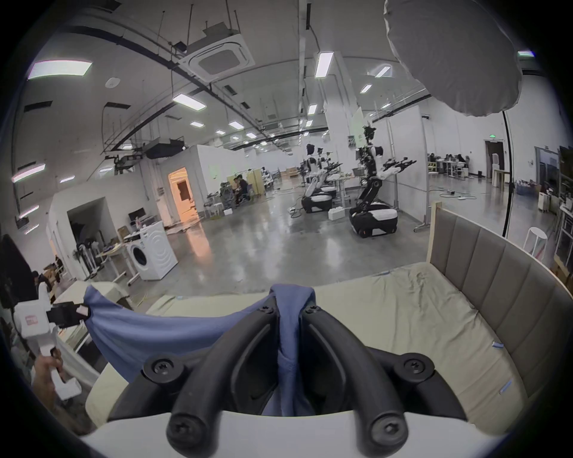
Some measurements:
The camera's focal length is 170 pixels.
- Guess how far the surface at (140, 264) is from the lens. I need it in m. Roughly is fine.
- The surface at (140, 264) sits about 2.16 m away.
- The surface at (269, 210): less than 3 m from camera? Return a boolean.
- False
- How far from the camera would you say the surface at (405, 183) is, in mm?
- The camera is 2392 mm from the surface at (405, 183).
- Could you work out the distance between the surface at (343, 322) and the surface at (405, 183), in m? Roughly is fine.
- That's roughly 2.77 m.
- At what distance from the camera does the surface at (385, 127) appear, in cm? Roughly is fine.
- The surface at (385, 127) sits about 247 cm away.
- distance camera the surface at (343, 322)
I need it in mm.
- That's 652 mm.
